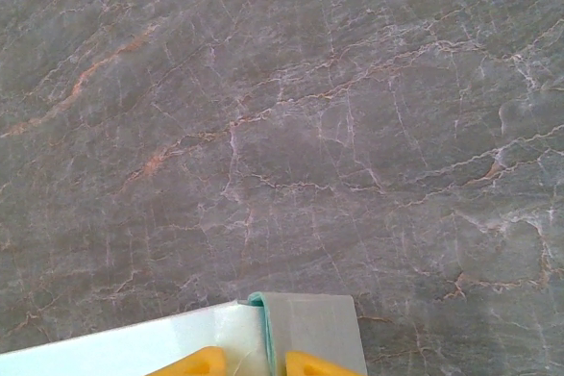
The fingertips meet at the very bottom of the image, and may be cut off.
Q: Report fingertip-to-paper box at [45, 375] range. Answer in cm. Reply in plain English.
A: That's about 7.5 cm.
